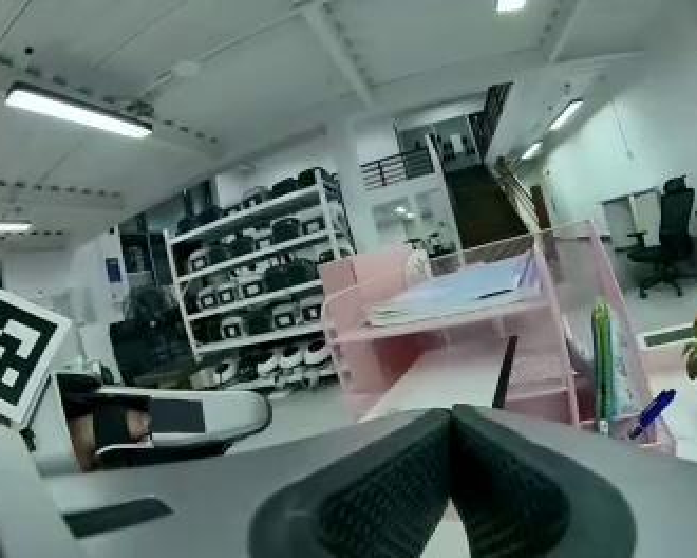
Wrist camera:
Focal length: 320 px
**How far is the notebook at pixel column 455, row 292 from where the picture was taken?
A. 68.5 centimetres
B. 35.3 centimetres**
B

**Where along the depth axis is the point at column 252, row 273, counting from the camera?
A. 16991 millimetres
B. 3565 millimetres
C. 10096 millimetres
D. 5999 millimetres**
B

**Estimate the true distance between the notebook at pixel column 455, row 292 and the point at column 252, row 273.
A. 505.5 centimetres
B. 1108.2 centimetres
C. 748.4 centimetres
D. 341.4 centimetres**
D

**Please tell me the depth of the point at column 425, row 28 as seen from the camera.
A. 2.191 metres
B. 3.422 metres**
A

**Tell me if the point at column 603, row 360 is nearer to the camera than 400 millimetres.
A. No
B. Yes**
B

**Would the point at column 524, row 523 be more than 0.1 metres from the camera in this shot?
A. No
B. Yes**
A

